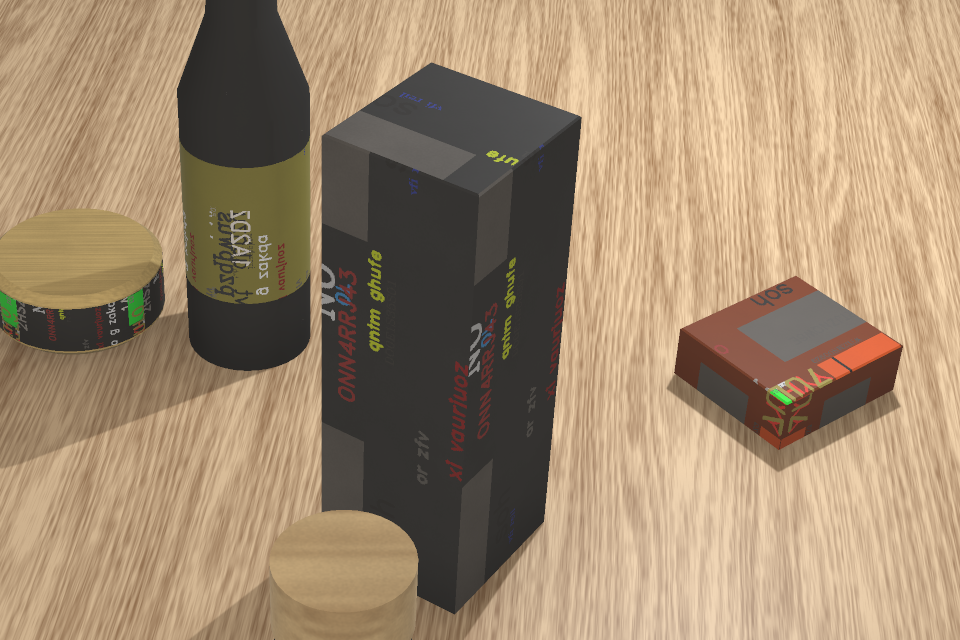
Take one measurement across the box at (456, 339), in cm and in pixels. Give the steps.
True size ~ 10.0 cm
Edge pixels: (321, 327), (559, 349)
Size in pixels = sqrt((559 - 321)**2 + (349 - 327)**2) = 239 px
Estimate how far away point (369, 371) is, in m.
0.749
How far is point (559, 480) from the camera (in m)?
0.867
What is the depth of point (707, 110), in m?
1.150
